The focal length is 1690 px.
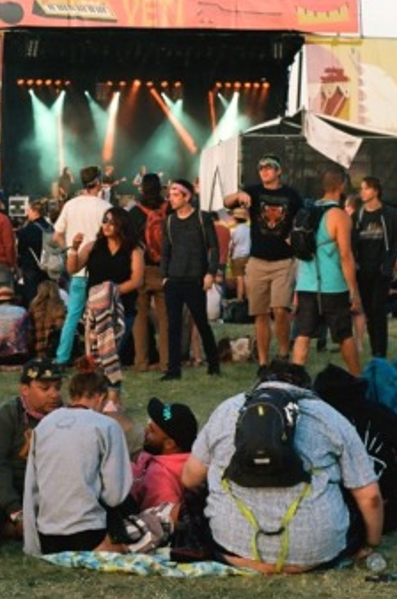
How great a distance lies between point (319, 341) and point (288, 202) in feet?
13.1

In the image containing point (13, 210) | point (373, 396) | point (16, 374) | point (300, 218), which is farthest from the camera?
point (13, 210)

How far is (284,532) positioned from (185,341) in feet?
30.9

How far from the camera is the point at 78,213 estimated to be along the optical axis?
49.2 ft

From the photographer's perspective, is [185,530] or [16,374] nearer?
[185,530]

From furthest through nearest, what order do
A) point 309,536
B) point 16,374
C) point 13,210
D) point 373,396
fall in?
point 13,210, point 16,374, point 373,396, point 309,536

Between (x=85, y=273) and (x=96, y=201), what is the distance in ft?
2.39

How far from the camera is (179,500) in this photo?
7477 millimetres

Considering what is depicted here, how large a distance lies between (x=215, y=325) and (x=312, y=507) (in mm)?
13564

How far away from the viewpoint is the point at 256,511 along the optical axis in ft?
22.7

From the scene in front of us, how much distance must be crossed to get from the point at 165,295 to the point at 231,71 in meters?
21.7

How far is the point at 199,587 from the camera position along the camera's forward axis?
6.73 m

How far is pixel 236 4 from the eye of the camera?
33864mm

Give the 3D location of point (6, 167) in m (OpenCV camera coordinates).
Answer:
(-3.82, -2.62, 33.35)

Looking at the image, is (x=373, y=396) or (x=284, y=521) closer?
(x=284, y=521)

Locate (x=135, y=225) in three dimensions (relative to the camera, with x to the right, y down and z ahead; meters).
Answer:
(-0.56, -0.65, 14.91)

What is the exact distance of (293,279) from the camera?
14.2 meters

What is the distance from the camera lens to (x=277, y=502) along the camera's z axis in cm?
685

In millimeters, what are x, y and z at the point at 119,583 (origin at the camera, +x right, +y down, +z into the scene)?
(-316, 1133, 6836)

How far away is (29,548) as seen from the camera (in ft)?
24.0

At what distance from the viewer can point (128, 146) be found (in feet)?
115

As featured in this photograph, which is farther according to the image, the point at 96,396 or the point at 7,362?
the point at 7,362

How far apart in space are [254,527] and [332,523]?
1.04ft
